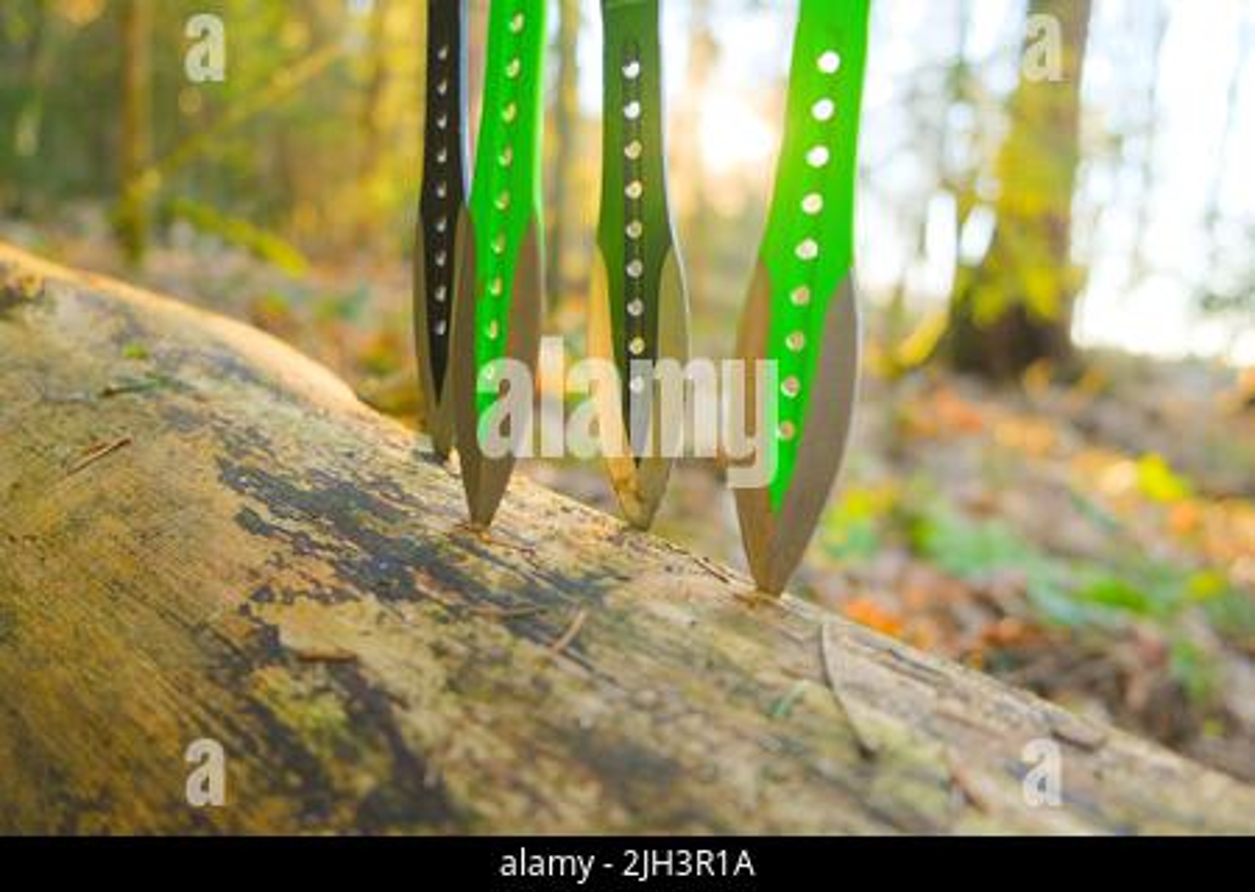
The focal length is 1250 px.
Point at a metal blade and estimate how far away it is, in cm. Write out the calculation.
Location: (815, 439)
Opposite edges: (776, 592), (846, 280)
Apparent size = sqrt((846 - 776)**2 + (592 - 280)**2) = 320 px
True size ~ 9.9 cm
Distance from the camera = focal length * true size / apparent size = 1250 * 9.9 / 320 = 38.7 cm
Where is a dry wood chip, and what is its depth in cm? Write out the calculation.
Location: (838, 689)
Opposite edges: (824, 620), (865, 756)
Apparent size = sqrt((865 - 824)**2 + (756 - 620)**2) = 142 px
True size ~ 3.7 cm
Distance from the camera = focal length * true size / apparent size = 1250 * 3.7 / 142 = 32.6 cm
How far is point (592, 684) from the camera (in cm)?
33.8
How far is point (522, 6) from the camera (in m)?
0.403
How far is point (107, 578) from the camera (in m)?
0.390
